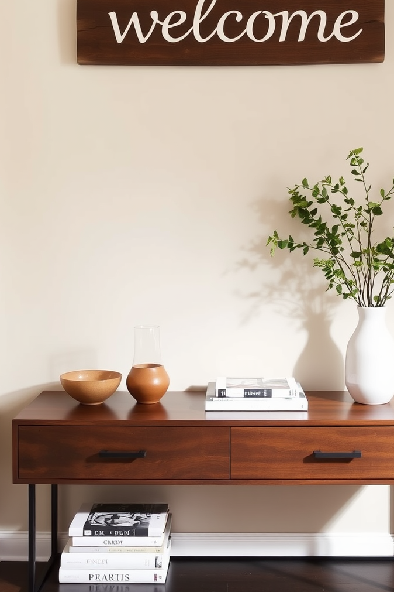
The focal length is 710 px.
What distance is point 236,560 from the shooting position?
9.23 ft

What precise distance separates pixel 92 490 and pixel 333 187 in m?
1.51

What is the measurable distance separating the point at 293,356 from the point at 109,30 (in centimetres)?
144

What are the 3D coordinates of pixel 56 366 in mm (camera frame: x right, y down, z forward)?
(-552, 276, 2846)

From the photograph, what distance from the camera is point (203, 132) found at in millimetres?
2747

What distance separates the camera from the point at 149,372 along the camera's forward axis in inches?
101

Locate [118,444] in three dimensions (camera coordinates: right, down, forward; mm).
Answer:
(-263, 497, 2420)

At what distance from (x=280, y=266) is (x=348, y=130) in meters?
0.59

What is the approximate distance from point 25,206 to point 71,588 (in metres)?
1.42

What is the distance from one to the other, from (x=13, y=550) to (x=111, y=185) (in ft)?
4.90

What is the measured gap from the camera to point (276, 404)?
2.48 m

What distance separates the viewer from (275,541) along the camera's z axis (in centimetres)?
282

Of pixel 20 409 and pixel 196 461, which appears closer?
pixel 196 461

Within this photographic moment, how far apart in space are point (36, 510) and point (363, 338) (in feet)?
4.80

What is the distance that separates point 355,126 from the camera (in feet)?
8.91

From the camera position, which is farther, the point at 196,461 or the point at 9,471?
the point at 9,471

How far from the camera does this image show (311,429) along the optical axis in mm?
2387

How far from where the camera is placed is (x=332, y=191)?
2.68m

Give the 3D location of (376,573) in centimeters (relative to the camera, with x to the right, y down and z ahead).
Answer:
(67, 103, 268)

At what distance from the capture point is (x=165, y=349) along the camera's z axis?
9.23 ft
